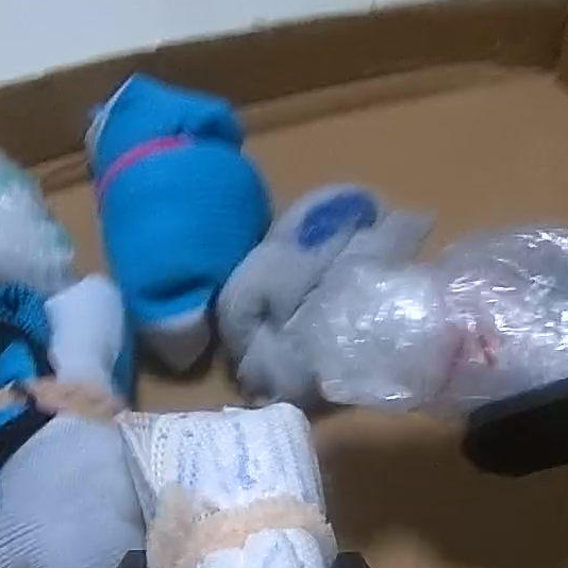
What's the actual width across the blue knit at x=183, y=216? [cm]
4.8
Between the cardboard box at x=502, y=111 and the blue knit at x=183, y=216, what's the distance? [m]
0.176
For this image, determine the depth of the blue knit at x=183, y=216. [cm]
21.7
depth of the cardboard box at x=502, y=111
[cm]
31.6
